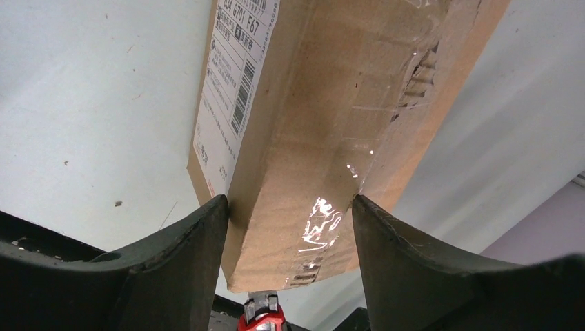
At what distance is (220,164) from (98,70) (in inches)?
3.91

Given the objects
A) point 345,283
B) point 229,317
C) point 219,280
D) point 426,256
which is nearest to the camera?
point 426,256

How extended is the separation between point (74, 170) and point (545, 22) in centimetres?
49.0

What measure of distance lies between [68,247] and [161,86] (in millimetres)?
155

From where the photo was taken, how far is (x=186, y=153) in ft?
0.765

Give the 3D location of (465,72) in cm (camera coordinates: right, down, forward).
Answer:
(7.8, -4.3, 13.4)

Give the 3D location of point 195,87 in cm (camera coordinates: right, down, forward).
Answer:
(-7.0, -5.5, 20.8)

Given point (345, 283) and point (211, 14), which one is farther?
point (345, 283)

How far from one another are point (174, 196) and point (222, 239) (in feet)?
0.442

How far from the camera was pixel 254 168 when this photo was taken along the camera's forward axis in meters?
0.119

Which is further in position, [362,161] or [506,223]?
[506,223]

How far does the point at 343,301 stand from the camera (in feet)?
1.725

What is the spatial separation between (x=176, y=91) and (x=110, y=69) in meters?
0.040

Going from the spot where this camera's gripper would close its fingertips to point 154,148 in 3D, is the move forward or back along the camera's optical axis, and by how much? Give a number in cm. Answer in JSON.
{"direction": "forward", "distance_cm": 7.1}

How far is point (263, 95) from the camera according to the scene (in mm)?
112

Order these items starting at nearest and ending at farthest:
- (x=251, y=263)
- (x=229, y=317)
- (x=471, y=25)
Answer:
(x=471, y=25)
(x=251, y=263)
(x=229, y=317)

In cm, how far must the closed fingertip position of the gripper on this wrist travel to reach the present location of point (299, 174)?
3.2

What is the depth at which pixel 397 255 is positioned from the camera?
0.084 metres

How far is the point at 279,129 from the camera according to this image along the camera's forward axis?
106mm

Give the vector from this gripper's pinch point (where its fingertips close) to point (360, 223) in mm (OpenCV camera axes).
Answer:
(31, 7, -21)

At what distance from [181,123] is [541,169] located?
0.692 meters

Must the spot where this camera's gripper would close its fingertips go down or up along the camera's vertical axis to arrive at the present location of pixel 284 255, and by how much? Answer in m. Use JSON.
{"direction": "down", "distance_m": 0.027}

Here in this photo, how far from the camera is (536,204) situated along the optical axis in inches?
27.94

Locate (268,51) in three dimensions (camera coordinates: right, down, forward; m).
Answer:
(-0.009, -0.042, 0.108)

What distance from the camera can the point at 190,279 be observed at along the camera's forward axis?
0.094 metres

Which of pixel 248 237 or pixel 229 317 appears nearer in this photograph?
pixel 248 237

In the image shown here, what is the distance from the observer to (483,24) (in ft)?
0.396
